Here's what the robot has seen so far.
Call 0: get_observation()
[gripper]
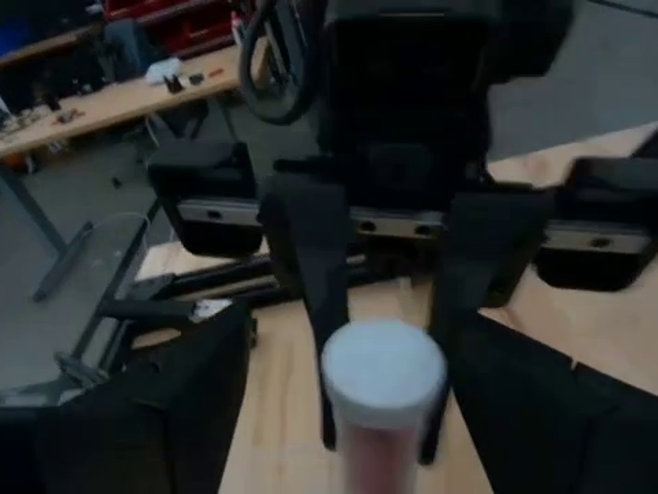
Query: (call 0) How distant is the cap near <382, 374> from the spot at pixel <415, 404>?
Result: Best guess: 1.0 cm.
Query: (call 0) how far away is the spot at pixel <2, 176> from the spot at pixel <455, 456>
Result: Close to 262.0 cm.
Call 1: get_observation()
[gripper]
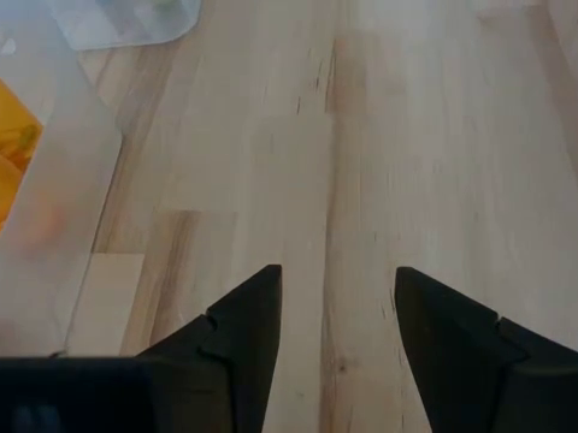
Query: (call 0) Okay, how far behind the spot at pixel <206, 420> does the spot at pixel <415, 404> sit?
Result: That's about 2.6 cm.
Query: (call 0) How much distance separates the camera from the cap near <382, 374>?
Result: The camera is 9.9 cm from the cap near <382, 374>.
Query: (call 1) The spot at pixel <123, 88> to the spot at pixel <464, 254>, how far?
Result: They're about 24.3 cm apart.
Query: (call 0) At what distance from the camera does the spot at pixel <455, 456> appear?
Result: The depth is 30.7 cm.
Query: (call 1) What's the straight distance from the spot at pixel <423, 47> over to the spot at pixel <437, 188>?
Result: Estimated: 10.7 cm.
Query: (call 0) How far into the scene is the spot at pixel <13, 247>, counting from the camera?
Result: About 290.9 cm.
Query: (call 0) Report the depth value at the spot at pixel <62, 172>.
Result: Roughly 395.6 cm.
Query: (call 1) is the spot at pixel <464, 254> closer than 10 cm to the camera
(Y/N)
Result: N.
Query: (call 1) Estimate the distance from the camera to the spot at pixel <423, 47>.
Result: It's about 25.2 cm away.
